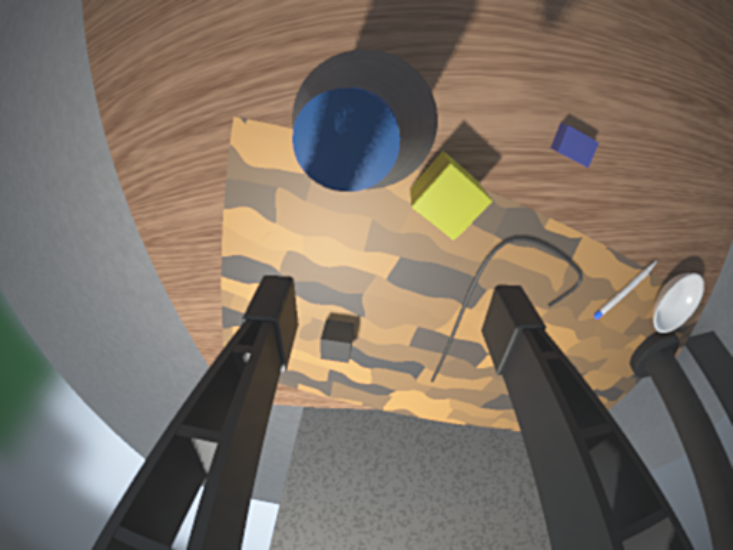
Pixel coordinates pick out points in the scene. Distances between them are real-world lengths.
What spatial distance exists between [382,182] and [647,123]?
276 millimetres

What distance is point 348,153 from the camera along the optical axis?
0.276 ft

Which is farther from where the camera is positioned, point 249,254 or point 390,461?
point 390,461

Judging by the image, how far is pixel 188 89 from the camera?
21.8cm

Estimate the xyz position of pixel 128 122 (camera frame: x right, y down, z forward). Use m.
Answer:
(-0.240, -0.153, 0.234)

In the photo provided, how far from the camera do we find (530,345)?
7.0 centimetres

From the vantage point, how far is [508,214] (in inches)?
10.24

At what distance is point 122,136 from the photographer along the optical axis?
242mm

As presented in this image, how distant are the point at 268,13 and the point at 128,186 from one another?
233mm

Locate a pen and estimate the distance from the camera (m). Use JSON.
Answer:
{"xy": [624, 291], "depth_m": 0.282}

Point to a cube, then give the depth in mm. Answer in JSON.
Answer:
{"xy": [448, 196], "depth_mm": 216}

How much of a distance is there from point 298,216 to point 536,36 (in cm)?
25.6

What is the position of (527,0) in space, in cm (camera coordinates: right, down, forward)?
(12.2, -20.8, 15.7)

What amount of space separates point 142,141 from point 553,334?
0.50 meters

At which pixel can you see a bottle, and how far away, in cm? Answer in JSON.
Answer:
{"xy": [360, 125], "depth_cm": 7.9}

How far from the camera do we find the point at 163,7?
17.1cm

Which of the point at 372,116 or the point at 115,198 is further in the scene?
the point at 115,198

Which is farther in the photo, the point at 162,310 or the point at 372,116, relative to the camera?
the point at 162,310

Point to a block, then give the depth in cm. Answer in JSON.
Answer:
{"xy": [574, 145], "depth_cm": 20.4}

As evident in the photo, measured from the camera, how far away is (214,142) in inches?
9.70

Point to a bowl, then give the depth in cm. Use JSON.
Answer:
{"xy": [677, 301], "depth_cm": 28.2}

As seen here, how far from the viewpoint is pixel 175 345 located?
1792 millimetres
